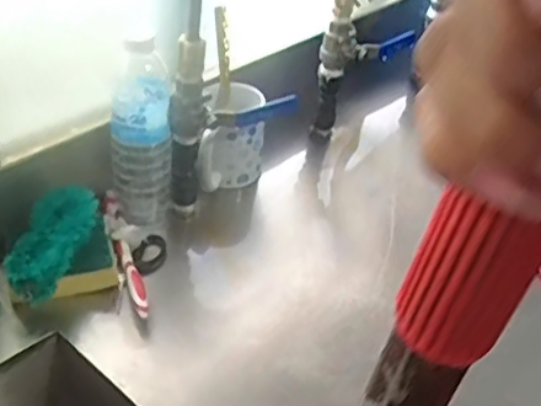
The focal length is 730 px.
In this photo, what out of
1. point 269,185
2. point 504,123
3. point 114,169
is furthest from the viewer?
point 269,185

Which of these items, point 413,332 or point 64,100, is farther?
point 64,100

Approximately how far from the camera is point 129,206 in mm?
768

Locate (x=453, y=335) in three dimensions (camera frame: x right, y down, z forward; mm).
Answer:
(49, 36, 197)

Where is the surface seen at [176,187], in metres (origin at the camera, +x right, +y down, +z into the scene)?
(-0.100, -0.016, 0.774)

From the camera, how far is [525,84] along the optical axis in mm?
147

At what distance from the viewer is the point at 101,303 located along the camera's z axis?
69.1 cm

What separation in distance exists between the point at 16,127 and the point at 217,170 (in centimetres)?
21.8

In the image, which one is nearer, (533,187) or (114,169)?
(533,187)

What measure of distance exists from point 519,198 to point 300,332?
546 millimetres

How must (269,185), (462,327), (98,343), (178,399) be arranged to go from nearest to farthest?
1. (462,327)
2. (178,399)
3. (98,343)
4. (269,185)

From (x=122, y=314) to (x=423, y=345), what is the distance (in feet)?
1.694

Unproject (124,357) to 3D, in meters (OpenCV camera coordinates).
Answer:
(-0.130, 0.138, 0.652)

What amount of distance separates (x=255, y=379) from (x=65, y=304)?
0.205 m

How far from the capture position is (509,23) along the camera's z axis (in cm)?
14.5

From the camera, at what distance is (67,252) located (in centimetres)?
64.7

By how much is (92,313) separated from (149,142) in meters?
0.173

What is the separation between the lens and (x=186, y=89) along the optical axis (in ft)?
2.291

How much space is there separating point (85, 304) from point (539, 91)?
60.1cm

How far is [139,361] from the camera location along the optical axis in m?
0.647

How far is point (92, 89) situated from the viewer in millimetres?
772

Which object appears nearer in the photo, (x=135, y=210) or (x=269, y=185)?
(x=135, y=210)

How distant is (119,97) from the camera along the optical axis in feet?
2.277
